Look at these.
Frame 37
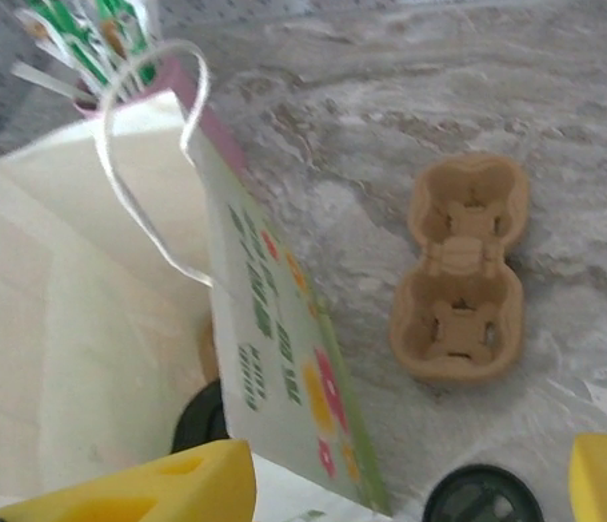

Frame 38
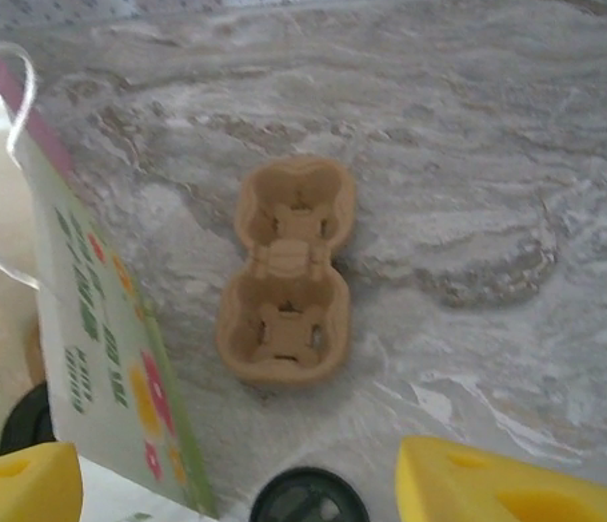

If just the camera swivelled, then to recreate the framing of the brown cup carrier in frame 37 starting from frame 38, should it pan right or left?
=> Left.
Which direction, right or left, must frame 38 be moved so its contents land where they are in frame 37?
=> Right.
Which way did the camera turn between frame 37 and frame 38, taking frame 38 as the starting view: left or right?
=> Left.
